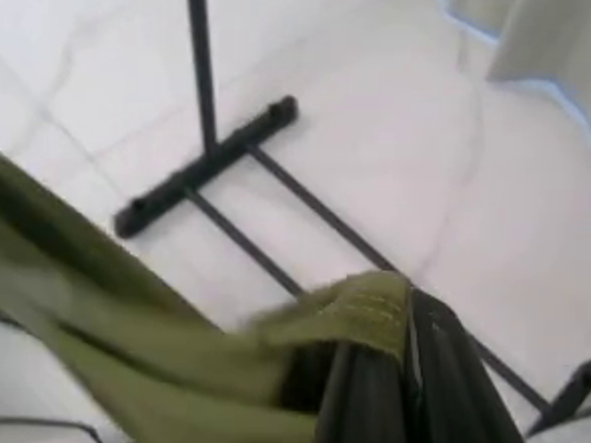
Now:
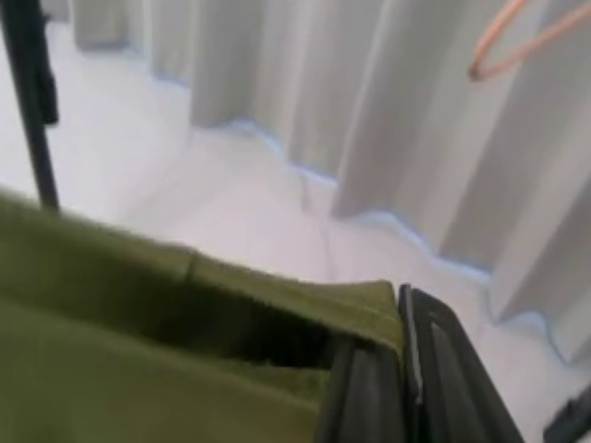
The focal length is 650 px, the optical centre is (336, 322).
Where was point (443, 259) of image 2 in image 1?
out of view
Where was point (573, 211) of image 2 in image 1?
out of view
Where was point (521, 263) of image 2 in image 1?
out of view
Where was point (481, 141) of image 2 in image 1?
out of view
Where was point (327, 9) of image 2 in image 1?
out of view
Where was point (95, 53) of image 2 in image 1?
out of view
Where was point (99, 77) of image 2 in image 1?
out of view
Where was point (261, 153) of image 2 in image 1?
out of view
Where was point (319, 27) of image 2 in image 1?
out of view
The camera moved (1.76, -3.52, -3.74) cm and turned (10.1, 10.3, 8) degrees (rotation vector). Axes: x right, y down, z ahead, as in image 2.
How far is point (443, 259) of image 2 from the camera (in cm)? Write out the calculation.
Same point in image 1: out of view, so can't triangulate
Estimated depth ≈ 144.9 cm
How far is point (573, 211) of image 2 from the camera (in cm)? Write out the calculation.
Same point in image 1: out of view, so can't triangulate
Estimated depth ≈ 113.2 cm
